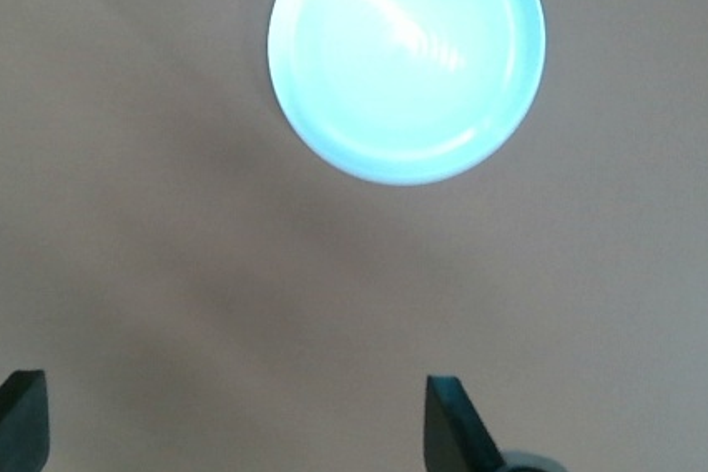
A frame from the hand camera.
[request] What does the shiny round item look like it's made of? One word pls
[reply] Plastic
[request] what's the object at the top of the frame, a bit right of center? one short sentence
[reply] It's a light blue plate.
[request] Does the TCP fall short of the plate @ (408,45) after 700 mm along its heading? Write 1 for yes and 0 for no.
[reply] 0
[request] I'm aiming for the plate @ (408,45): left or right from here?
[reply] right
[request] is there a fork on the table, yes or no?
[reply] No, no fork in view.
